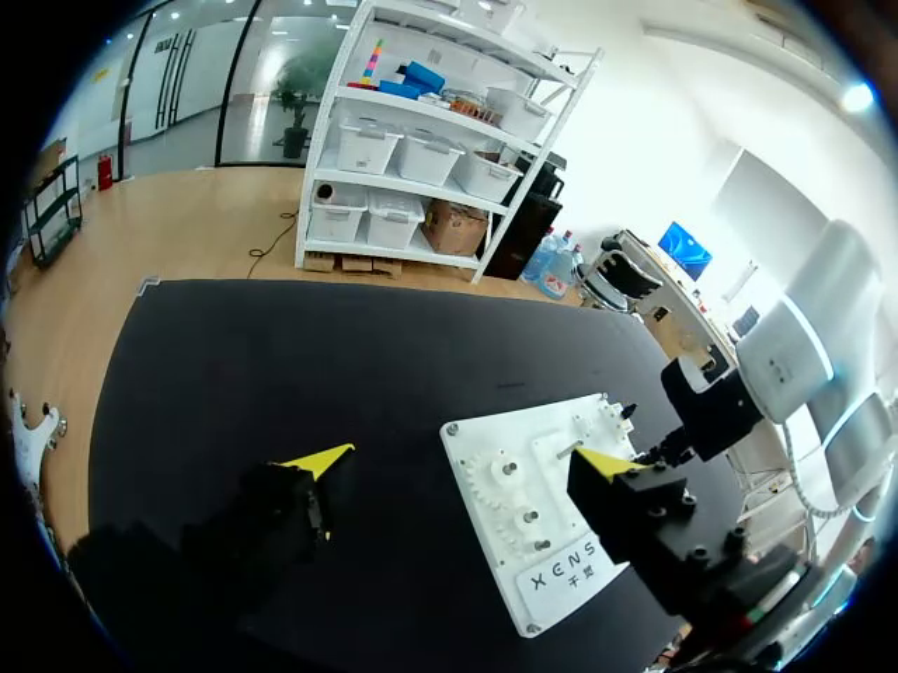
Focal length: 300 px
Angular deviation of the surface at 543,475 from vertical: 79 deg
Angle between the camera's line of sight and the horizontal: 41 deg
